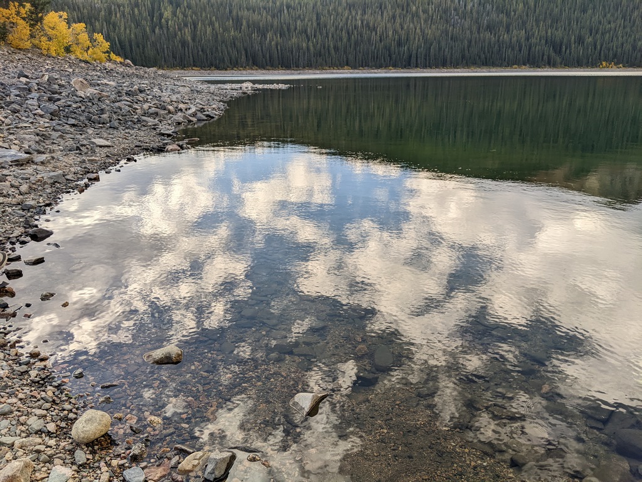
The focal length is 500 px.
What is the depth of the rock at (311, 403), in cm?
243.6
